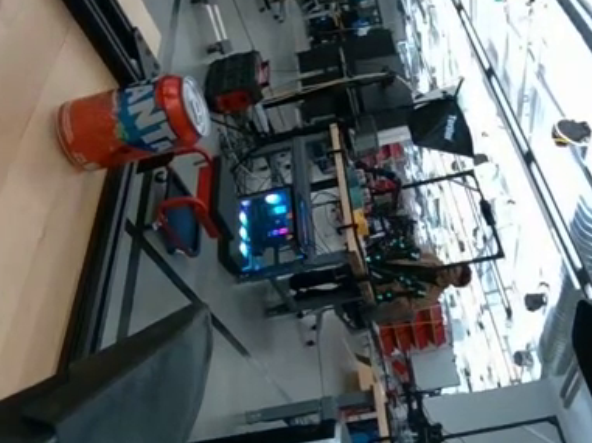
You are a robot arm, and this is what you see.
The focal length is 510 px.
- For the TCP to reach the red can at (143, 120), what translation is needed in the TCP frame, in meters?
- 0.179 m to the left, 0.000 m up and 0.350 m forward.
